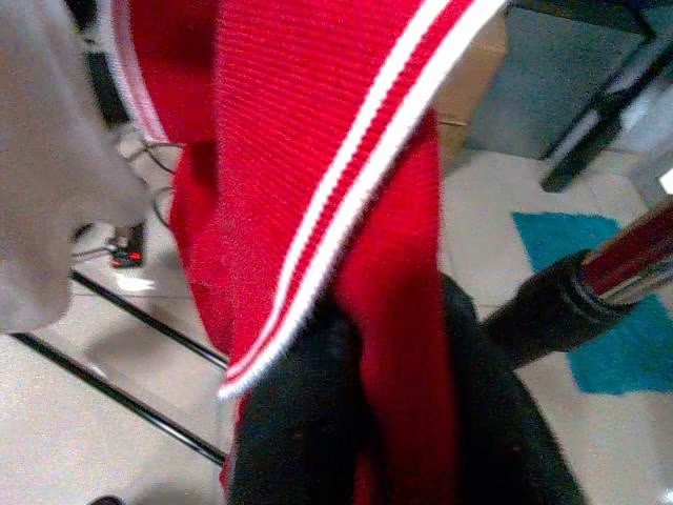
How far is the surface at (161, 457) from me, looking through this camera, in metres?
0.664m
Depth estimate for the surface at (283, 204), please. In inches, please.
2.5in
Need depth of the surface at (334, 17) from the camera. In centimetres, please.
5.7cm
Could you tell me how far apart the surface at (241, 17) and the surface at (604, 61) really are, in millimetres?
1018mm
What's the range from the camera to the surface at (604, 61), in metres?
0.853m
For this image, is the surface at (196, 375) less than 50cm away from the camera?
no
